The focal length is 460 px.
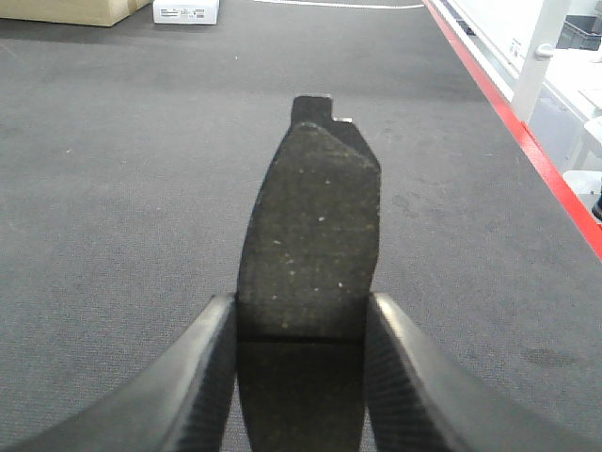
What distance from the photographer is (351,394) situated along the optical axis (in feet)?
0.41

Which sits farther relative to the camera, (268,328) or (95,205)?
(95,205)

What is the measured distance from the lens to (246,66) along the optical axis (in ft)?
2.87

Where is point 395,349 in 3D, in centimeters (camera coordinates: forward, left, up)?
(9.4, -1.9, -2.8)

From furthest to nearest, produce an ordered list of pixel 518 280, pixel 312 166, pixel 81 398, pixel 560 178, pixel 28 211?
pixel 560 178 → pixel 28 211 → pixel 518 280 → pixel 81 398 → pixel 312 166

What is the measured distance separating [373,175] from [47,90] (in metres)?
0.77

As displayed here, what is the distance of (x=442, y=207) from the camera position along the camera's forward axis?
53.1 cm

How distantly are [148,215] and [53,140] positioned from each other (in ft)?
0.73

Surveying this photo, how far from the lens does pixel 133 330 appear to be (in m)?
0.38

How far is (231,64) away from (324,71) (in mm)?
175

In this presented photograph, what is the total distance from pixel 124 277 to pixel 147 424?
0.38m

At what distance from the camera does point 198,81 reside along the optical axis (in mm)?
800

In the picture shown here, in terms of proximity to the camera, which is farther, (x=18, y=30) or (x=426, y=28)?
(x=426, y=28)

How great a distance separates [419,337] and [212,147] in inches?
21.74

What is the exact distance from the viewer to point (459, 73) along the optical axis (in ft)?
2.90

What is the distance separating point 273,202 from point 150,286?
0.33 meters

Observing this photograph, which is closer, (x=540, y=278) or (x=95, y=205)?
(x=540, y=278)

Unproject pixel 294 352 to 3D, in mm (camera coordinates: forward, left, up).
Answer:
(123, 1, -37)

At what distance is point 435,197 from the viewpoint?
1.798 feet

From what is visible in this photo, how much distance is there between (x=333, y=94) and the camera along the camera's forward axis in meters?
0.78

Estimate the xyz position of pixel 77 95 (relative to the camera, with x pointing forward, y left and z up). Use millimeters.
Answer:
(731, 346, 179)

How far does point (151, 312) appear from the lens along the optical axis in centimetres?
39.3

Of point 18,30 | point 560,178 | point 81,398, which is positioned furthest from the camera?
point 18,30
